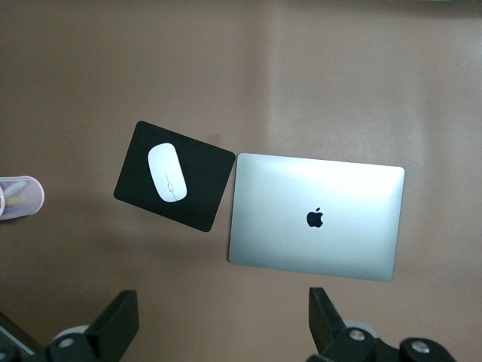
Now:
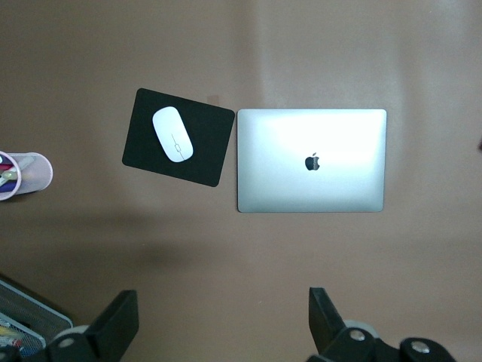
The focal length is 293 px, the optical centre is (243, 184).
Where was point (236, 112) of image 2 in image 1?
[236, 155]
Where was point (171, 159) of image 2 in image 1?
[163, 198]
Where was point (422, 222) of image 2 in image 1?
[439, 299]
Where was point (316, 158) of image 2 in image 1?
[320, 214]
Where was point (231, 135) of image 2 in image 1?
[229, 179]
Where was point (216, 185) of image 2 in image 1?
[208, 230]
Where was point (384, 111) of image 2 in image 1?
[402, 169]
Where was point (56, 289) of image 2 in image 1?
[32, 319]
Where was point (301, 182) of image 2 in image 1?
[301, 239]
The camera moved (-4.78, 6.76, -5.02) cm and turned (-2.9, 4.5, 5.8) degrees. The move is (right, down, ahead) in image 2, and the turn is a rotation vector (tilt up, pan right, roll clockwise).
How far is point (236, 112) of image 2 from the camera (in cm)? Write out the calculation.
In image 1: (236, 155)
Lens distortion: small
Without the rotation = (236, 155) rotated by (2.9, -4.5, -5.8) degrees = (209, 142)
Parallax in y = 142 - 112 = 30 px
Pixels from centre = 142 - 184 = -42 px
Depth = (focal length * move down - pixels from centre * move ahead) / parallax = (293 * 6.76 - (-42) * (-5.02)) / 30 = (1980.68 - 210.84) / 30 = 1769.84 / 30 = 59.0 cm
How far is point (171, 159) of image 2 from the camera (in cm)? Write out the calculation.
In image 1: (163, 198)
Lens distortion: small
Without the rotation = (163, 198) rotated by (2.9, -4.5, -5.8) degrees = (139, 193)
Parallax in y = 193 - 159 = 34 px
Pixels from centre = 193 - 184 = 9 px
Depth = (focal length * move down - pixels from centre * move ahead) / parallax = (293 * 6.76 - 9 * (-5.02)) / 34 = (1980.68 - (-45.18)) / 34 = 2025.86 / 34 = 59.6 cm
